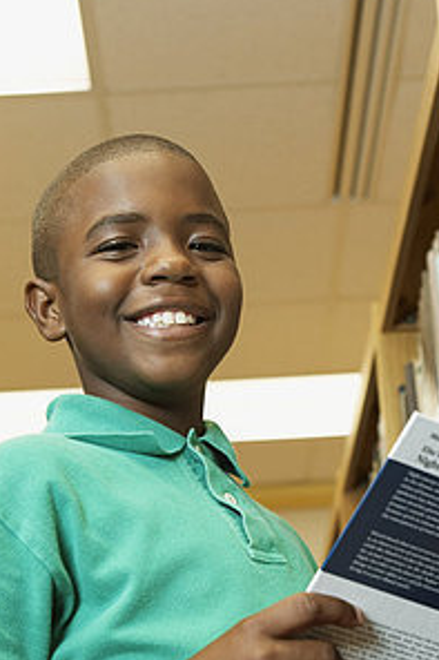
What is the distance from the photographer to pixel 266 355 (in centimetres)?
476

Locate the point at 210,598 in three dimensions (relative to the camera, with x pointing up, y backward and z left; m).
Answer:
(-0.19, -0.94, 0.01)

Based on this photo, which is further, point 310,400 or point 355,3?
point 310,400

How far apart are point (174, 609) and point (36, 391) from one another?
4062 mm

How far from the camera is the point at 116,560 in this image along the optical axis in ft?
3.01

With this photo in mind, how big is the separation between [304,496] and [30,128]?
2.93 m

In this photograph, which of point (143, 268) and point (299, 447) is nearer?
point (143, 268)

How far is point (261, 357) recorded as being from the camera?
477cm

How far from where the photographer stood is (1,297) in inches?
165

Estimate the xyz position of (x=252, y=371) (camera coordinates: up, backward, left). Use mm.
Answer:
(-153, -4871, -124)

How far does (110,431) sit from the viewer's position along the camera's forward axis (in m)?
1.06

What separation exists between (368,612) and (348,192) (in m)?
3.04

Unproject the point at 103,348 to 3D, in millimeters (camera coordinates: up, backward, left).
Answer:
(-16, -1131, 99)

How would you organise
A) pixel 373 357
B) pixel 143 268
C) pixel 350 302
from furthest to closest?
pixel 350 302
pixel 373 357
pixel 143 268

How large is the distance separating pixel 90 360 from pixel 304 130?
241cm

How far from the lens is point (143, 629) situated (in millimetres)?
899

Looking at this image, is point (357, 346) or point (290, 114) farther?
point (357, 346)

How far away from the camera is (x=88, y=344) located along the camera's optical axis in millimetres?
1141

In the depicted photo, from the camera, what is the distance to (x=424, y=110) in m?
2.14

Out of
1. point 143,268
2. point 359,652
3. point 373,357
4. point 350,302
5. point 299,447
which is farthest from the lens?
point 299,447

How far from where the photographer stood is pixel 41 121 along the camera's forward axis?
3.35 metres

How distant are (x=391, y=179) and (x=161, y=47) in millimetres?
873

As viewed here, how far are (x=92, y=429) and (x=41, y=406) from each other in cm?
409
